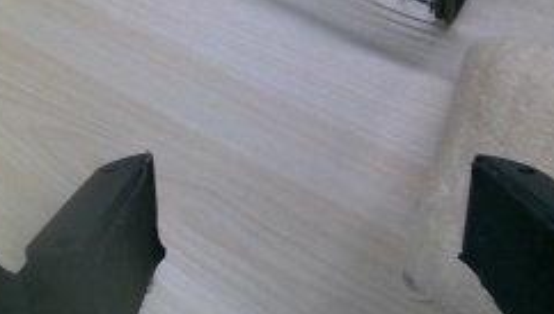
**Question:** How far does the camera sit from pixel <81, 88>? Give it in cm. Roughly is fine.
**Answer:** 24 cm

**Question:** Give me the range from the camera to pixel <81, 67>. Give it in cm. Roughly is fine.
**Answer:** 24 cm

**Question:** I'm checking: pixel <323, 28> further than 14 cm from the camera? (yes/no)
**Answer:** yes

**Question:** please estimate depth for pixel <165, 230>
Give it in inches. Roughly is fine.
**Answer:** 9 in

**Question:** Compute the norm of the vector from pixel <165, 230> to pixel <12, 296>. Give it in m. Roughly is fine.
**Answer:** 0.16 m

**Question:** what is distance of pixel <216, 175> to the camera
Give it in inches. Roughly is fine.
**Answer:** 9 in

